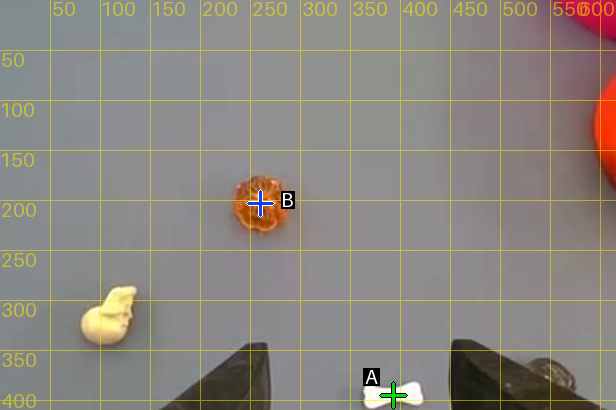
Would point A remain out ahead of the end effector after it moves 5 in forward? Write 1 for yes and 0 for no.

0

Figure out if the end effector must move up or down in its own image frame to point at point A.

down

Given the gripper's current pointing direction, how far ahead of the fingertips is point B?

roughly 5.1 in

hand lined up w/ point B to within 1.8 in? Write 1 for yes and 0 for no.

1

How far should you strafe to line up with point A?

right 1.0 in

